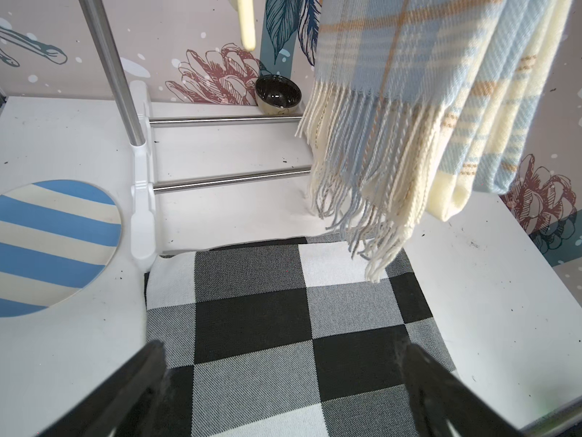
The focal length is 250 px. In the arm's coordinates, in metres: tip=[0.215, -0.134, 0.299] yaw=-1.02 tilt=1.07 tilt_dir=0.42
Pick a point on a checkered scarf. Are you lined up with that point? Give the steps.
Checkered scarf: at (405, 56)
Spot straight below the gripper: (238, 377)
Error right in the image ~ 0.096 m
Error up in the image ~ 0.205 m
Image right, in the arm's axes = (cos(yaw), sin(yaw)) = (cos(-1.02), sin(-1.02)) = (0.523, -0.852)
Image up, in the arm's axes = (-sin(yaw), cos(yaw)) = (0.852, 0.523)
Move = error right * image right + error up * image up = 0.096 * (0.523, -0.852) + 0.205 * (0.852, 0.523) = (0.225, 0.025) m
Target = tip + move = (0.215, -0.134) + (0.225, 0.025) = (0.440, -0.109) m
Length of the move = sqrt(0.225**2 + 0.025**2) = 0.226 m
Lined up (within 0.02 m)? 0.226 >= 0.02, so no
